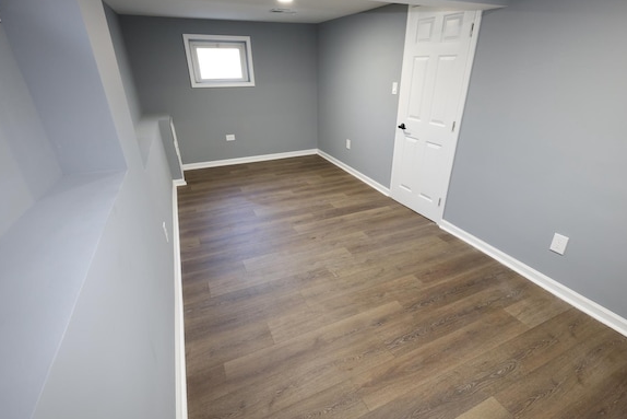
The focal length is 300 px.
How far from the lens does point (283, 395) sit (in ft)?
5.07

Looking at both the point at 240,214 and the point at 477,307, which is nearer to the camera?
the point at 477,307

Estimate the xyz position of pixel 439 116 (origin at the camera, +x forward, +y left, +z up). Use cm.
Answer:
(291, -123, 90)

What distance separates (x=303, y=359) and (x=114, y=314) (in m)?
1.21

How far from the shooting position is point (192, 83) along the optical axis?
14.8 ft

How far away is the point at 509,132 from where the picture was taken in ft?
7.61

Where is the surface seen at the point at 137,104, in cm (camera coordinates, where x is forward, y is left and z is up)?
(383, 216, 128)

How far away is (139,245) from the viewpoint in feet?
4.28

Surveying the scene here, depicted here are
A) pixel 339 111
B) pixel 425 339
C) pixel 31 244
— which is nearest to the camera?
pixel 31 244

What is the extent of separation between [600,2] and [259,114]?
4195 mm

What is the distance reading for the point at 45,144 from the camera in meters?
1.08

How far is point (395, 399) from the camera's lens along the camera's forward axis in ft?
4.97

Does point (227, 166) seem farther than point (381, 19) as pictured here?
Yes

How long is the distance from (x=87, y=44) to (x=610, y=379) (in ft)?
9.39

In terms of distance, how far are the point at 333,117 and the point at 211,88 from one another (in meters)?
1.91

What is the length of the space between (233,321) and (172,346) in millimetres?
436

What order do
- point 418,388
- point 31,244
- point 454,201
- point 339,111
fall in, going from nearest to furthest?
point 31,244 < point 418,388 < point 454,201 < point 339,111

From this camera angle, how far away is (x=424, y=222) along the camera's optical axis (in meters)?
3.23

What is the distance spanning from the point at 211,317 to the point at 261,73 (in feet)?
13.0

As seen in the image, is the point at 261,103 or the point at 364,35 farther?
the point at 261,103

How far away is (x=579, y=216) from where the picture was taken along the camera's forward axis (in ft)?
6.50

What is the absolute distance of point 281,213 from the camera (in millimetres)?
3457

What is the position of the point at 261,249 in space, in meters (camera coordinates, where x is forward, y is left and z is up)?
(2.79, 0.47, -0.37)
